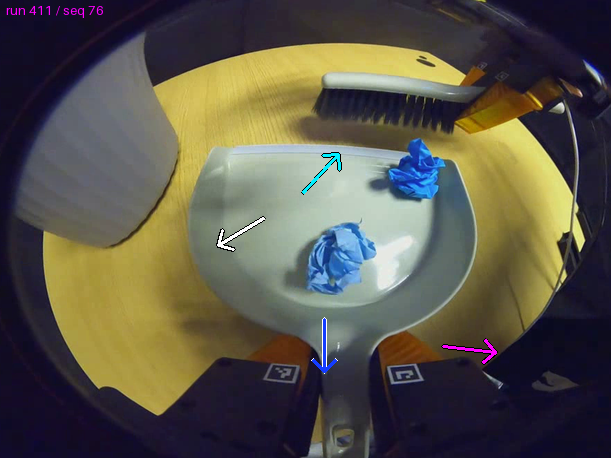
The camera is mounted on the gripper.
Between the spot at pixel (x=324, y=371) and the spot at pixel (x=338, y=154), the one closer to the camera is the spot at pixel (x=324, y=371).
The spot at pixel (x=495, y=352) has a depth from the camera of 13 cm.
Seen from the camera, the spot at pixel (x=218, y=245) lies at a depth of 14 cm.
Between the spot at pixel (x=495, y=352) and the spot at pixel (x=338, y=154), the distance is 28 cm.
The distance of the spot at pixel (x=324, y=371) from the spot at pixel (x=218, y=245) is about 11 cm.
